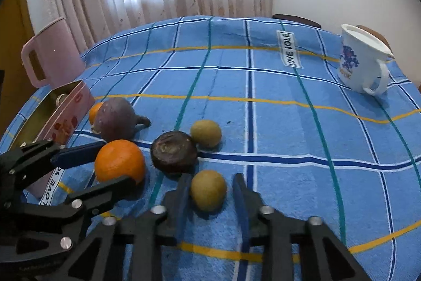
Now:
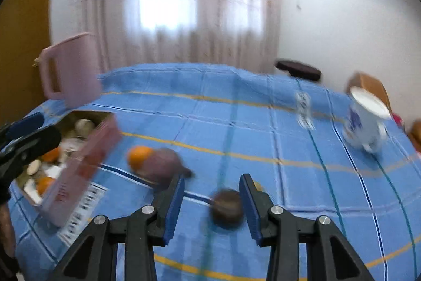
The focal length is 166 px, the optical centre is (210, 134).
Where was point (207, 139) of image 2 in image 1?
[171, 86]
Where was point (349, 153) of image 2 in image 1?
[346, 95]
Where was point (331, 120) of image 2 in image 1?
[324, 60]
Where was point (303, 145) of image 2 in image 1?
[285, 83]
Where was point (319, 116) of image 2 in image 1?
[309, 57]
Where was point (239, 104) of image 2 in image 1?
[213, 49]
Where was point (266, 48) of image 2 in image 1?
[260, 4]
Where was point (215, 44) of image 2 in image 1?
[204, 4]
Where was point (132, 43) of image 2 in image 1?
[116, 17]
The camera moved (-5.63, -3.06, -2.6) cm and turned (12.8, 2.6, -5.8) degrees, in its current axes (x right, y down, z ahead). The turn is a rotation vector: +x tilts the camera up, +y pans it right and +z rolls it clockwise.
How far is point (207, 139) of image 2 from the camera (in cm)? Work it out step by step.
Match in image 1: (171, 86)
Lens distortion: small
Corrected for the turn = (171, 86) rotated by (-12.8, -2.6, 5.8) degrees = (168, 120)
Shift in x = 168 − 207 = -39 px
Pixels from centre = 168 − 210 = -42 px
Depth = (focal length × move right − pixels from centre × move ahead) / shift = (166 × (-5.63) − (-42) × (-2.6)) / (-39) = (-934.58 − 109.2) / (-39) = -1043.78 / (-39) = 26.8 cm
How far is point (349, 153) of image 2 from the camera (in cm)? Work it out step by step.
Match in image 1: (346, 95)
Lens distortion: too large to triangulate
Depth ≈ 23.0 cm
